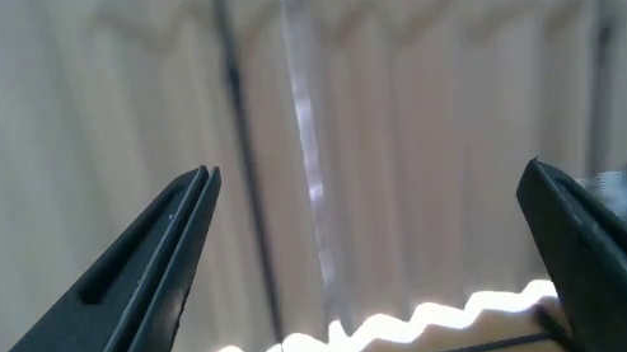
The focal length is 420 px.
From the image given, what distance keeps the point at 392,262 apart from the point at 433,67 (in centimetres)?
53.8

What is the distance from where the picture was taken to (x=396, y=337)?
1.209m

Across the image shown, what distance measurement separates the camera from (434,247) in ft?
3.802

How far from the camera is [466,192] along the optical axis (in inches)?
44.37

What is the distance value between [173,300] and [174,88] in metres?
0.948

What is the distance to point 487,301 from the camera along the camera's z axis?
3.969 ft

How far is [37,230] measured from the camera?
1.088 metres

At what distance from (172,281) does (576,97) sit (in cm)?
121.1

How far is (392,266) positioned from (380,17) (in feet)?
2.173

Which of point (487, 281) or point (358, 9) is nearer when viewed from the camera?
point (358, 9)

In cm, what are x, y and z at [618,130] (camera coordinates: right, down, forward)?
(83.4, -12.6, 109.7)

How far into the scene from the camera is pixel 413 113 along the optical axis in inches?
42.20

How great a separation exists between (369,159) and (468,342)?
0.605m

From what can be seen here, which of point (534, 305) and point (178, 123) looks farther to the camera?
point (534, 305)

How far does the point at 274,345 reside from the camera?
120.9cm

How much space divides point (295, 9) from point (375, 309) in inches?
32.93

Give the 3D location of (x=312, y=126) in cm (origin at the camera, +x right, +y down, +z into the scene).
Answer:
(-0.4, -12.6, 107.4)

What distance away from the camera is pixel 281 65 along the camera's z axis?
1033mm

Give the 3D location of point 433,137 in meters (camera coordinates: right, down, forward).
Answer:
(0.313, -0.101, 1.089)

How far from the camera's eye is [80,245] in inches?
43.52

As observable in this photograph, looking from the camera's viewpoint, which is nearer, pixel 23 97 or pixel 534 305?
pixel 23 97
